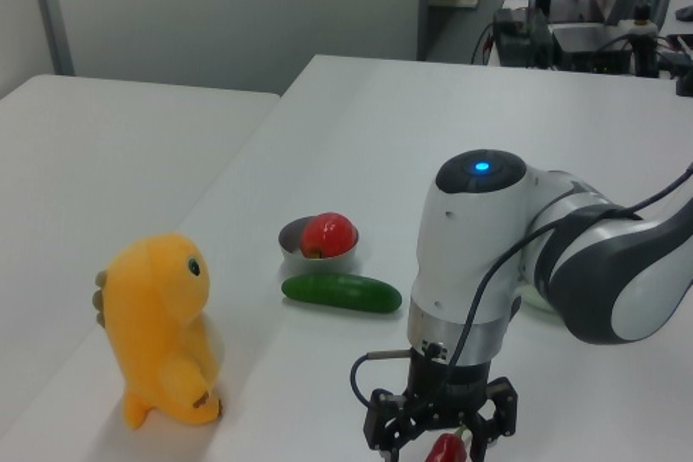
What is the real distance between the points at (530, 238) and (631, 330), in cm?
11.3
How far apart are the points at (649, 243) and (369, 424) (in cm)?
32.7
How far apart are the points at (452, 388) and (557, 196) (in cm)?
19.6
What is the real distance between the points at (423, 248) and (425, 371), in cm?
12.9
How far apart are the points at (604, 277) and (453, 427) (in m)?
0.257
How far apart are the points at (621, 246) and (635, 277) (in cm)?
2.7
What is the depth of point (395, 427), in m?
0.874
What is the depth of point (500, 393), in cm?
85.0
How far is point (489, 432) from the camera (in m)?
0.870
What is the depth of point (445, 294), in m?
0.737
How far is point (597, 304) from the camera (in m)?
0.666
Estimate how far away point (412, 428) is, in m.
0.846
